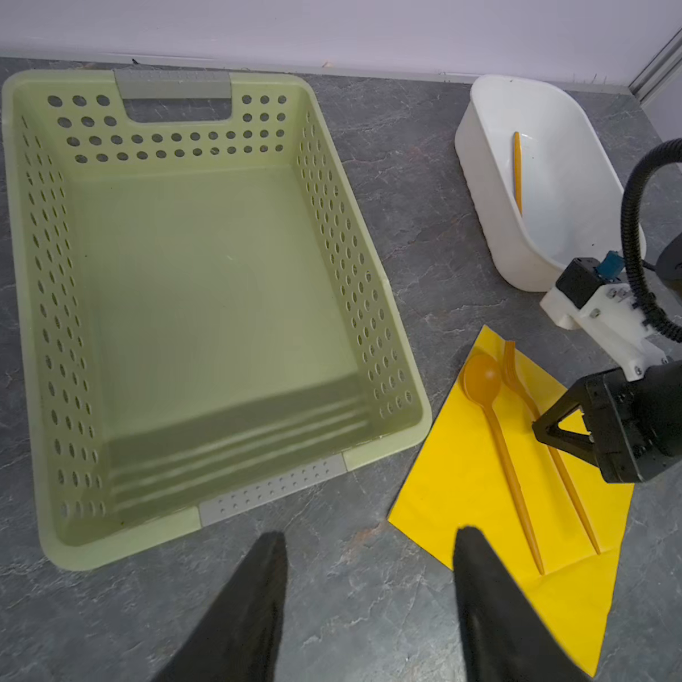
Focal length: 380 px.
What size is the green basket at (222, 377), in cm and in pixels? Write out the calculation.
True size ~ 29.6 cm
Edge pixels: (198, 72), (238, 512)
Apparent size = sqrt((238 - 198)**2 + (512 - 72)**2) = 442 px
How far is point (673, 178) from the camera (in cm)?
60.3
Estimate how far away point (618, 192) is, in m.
0.430
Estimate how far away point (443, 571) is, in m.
0.298
